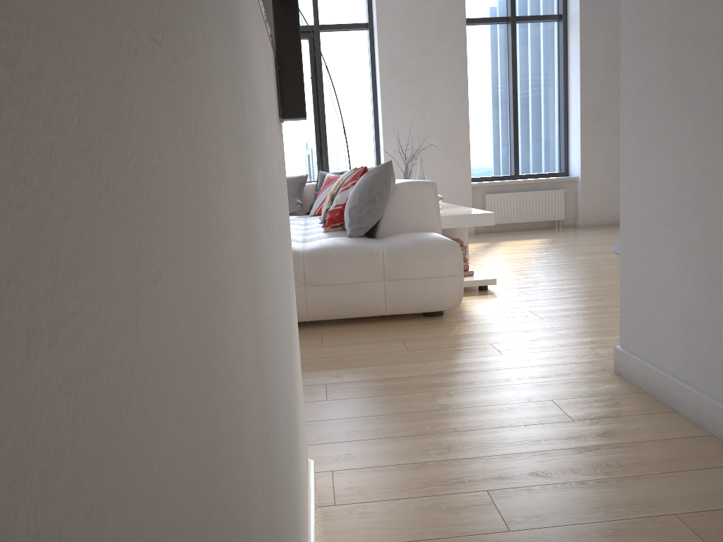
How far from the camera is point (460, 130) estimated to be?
7132 millimetres

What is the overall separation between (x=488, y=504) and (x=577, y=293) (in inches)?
99.8

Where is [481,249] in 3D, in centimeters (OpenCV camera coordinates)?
(116, -21, 601)

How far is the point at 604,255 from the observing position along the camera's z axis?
16.9 feet

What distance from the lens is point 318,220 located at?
199 inches

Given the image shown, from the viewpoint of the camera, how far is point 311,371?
2568 millimetres

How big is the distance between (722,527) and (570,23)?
7091 millimetres

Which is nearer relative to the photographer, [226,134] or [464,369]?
[226,134]

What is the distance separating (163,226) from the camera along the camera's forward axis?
0.75 ft

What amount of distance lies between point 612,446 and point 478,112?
636cm

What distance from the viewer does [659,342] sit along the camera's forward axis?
205cm

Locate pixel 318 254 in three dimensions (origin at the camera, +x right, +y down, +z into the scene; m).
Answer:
(-0.22, -0.09, 3.23)

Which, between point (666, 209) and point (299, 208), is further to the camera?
point (299, 208)

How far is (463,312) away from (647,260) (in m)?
1.44

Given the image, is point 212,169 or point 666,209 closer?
point 212,169

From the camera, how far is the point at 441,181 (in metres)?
7.20

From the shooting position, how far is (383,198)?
3.54m

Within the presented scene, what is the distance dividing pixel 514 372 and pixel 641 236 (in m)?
0.68

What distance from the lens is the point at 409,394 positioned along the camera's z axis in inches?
87.9

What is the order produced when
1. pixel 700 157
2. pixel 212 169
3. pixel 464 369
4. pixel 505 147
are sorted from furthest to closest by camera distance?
pixel 505 147, pixel 464 369, pixel 700 157, pixel 212 169

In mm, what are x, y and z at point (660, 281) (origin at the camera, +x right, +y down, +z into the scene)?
(963, 33, 2018)

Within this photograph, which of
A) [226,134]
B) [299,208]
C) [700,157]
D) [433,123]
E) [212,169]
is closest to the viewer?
[212,169]

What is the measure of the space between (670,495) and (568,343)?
4.29 ft
